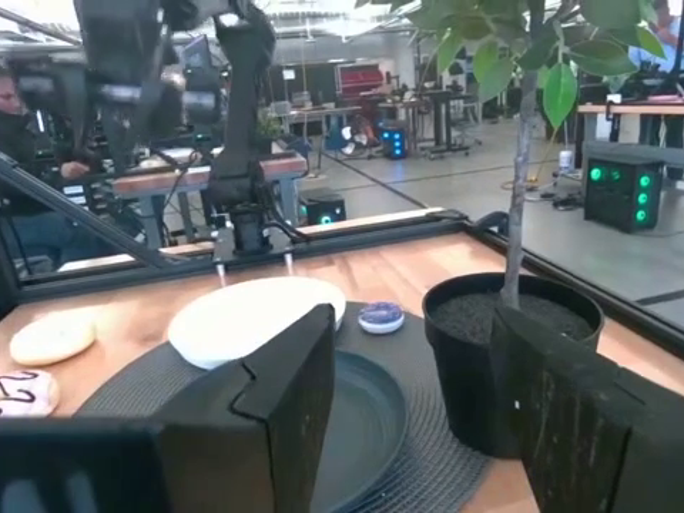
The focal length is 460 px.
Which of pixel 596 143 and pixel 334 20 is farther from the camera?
pixel 334 20

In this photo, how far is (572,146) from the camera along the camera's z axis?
421.6 cm

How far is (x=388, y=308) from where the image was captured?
0.520m

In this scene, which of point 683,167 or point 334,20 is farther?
point 334,20

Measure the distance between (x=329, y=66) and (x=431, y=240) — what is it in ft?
12.859

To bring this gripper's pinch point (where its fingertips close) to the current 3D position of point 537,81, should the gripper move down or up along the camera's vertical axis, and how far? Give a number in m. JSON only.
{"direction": "up", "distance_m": 0.122}

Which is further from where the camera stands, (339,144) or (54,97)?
(339,144)

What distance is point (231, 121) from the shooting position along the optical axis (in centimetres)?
72.3

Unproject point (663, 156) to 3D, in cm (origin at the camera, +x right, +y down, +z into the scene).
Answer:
(226.5, -70.7, 310.8)

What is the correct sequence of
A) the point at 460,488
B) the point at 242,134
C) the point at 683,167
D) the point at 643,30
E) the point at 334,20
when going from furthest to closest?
1. the point at 334,20
2. the point at 683,167
3. the point at 242,134
4. the point at 460,488
5. the point at 643,30

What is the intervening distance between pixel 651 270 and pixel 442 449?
3031 mm

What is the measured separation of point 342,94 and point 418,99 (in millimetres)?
749

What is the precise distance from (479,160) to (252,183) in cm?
410.7

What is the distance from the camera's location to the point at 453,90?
4.529 metres

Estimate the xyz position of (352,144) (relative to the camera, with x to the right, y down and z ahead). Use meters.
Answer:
(0.111, -1.086, 4.494)

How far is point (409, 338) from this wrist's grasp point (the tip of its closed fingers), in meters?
0.382

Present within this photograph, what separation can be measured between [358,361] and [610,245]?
3334mm

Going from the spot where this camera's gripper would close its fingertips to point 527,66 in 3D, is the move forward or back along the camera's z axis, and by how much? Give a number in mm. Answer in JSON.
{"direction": "forward", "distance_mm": 146}

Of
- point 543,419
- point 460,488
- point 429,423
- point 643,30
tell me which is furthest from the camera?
point 429,423

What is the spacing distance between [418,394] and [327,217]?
2562mm

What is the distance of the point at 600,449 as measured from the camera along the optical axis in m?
0.060

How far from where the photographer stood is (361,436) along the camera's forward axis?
34.1 cm

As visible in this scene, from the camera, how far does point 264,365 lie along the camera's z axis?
0.075 metres

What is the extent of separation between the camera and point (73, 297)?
712 mm

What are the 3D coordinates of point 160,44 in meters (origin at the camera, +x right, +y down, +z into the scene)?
(-0.171, -0.200, 0.443)

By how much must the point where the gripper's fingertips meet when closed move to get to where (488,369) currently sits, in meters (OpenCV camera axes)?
(0.075, 0.052, 0.176)

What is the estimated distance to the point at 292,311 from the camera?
0.540 m
